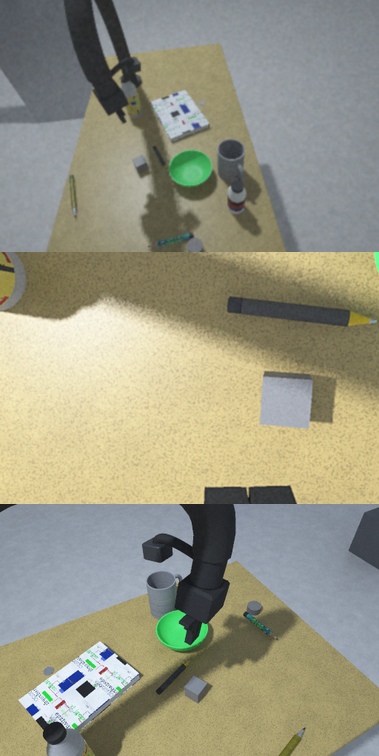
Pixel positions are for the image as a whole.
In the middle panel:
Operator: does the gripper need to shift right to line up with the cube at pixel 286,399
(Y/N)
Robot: Y.
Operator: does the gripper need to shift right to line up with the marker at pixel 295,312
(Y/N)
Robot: Y.
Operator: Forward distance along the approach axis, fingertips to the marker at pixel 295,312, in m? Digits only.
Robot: 0.189
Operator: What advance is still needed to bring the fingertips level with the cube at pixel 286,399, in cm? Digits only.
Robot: 16.1
